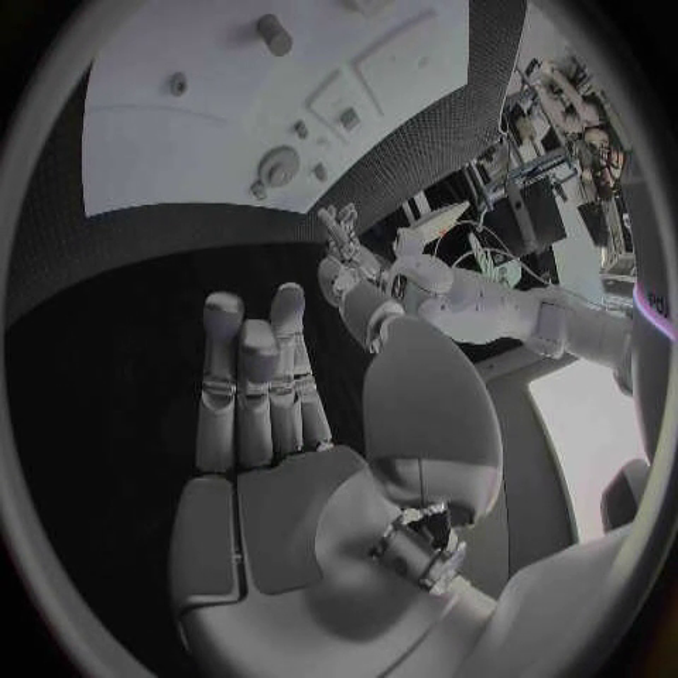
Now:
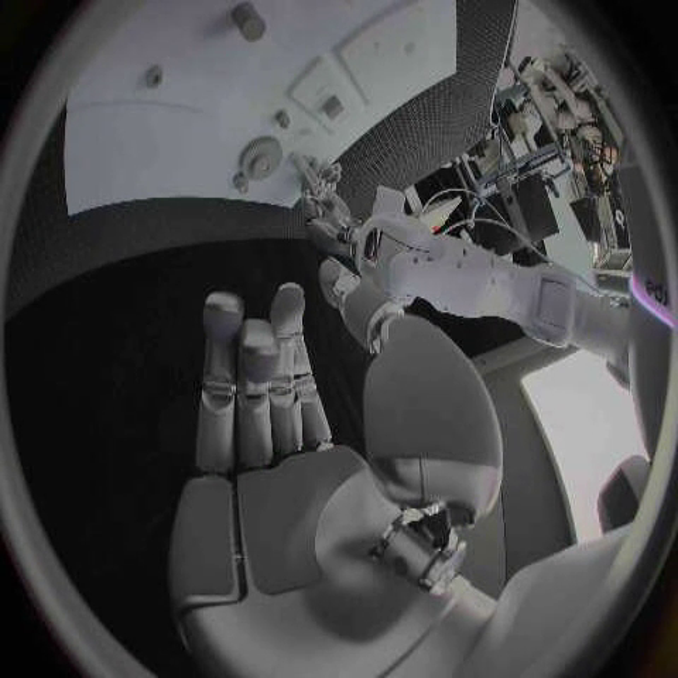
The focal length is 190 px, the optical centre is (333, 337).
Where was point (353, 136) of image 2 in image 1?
[367, 145]
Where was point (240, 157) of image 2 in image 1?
[259, 166]
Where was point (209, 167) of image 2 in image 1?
[229, 174]
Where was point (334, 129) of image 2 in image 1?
[349, 139]
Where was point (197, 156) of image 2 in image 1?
[217, 163]
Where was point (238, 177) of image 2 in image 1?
[256, 184]
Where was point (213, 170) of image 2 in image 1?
[233, 177]
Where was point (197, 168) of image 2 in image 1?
[216, 175]
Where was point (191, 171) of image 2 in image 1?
[211, 178]
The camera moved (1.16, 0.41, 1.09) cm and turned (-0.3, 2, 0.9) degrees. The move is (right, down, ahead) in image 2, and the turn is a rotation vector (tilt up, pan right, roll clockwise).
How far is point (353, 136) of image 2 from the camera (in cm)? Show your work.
Match in image 1: (367, 145)
Lens distortion: too large to triangulate
Estimated depth ≈ 24.4 cm
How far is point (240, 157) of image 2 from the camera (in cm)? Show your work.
Match in image 1: (259, 166)
Lens distortion: too large to triangulate
Estimated depth ≈ 18.2 cm
